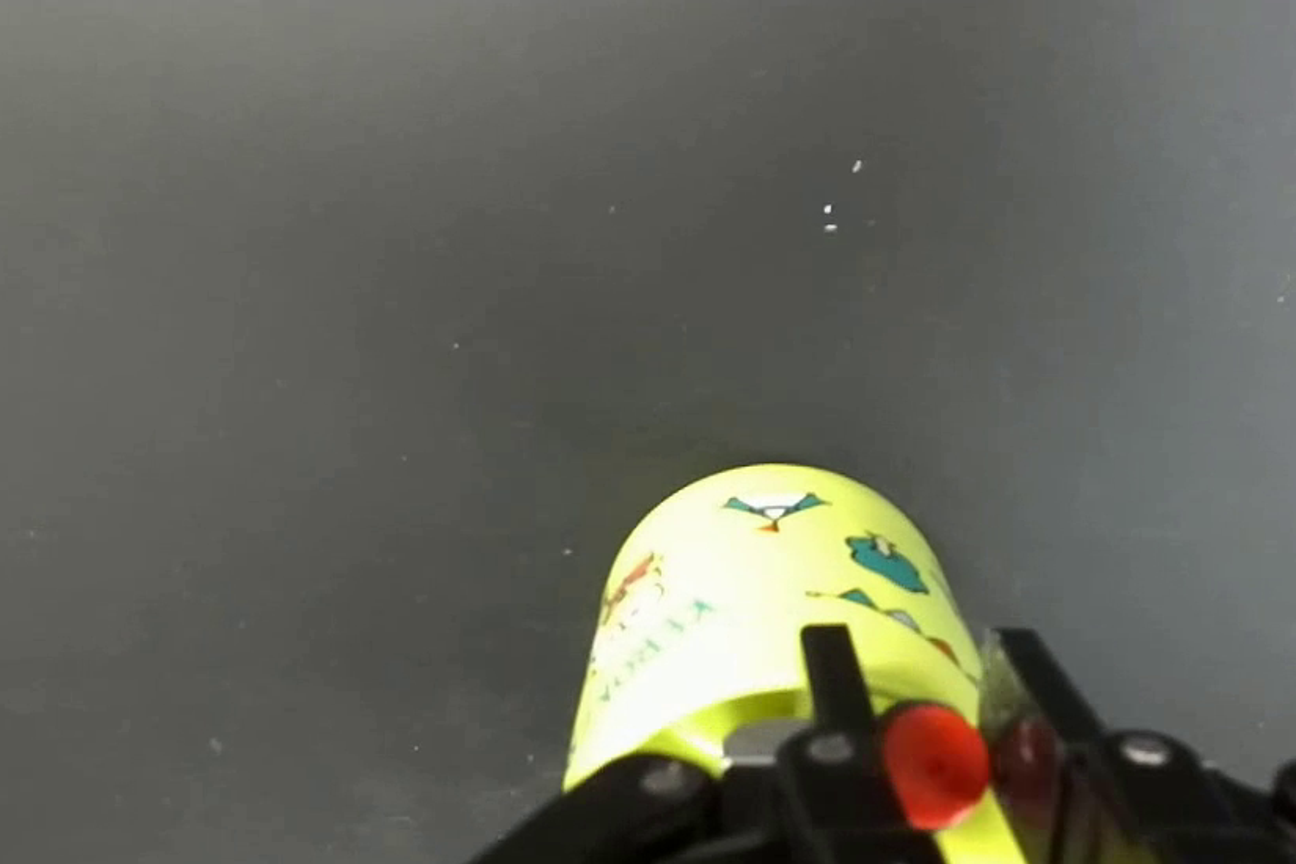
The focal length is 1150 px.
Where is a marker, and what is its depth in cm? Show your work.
Position in the image: (935, 767)
Opposite edges: (912, 704), (962, 820)
Apparent span = √((962 − 912)² + (820 − 704)²) = 126 px
Real span ≈ 1.8 cm
Distance from the camera = focal length × real span / apparent span = 1150 × 1.8 / 126 = 16.4 cm
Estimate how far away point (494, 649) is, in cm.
29.4
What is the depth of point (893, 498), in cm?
27.6
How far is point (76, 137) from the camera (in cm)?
23.9
